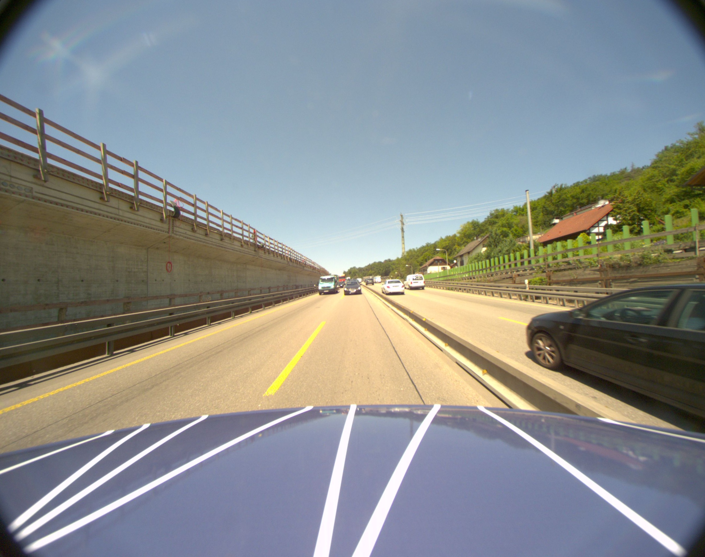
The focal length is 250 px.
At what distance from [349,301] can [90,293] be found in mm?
13160

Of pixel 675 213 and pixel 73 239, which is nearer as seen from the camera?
pixel 73 239

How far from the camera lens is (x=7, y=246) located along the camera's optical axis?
260 inches

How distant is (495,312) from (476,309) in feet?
4.41

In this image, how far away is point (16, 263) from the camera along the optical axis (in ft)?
22.2

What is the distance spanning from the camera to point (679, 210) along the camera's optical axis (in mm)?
37560

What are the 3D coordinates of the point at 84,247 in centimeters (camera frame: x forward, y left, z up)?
(851, 925, 115)

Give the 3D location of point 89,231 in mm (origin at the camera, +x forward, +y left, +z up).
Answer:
(8139, 8707, 1647)

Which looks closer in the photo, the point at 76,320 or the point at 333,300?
the point at 76,320

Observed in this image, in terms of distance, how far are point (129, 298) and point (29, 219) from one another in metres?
4.20

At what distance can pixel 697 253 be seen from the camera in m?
7.95

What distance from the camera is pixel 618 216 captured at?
1111 inches

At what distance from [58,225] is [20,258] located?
1.24 m

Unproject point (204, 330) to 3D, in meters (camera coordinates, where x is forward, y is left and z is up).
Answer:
(9.54, 5.77, -1.89)

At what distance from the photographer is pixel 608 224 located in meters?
31.1

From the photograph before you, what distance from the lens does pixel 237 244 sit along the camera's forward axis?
57.0 feet

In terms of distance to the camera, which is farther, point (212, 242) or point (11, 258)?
point (212, 242)

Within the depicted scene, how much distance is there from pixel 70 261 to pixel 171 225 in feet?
12.5

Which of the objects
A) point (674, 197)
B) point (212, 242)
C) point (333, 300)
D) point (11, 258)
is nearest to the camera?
point (11, 258)

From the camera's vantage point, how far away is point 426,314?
11.2 meters

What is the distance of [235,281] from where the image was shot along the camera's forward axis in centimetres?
1914

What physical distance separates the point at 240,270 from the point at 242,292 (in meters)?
3.79

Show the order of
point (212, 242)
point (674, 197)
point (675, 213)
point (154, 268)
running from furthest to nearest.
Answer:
point (674, 197) > point (675, 213) > point (212, 242) > point (154, 268)
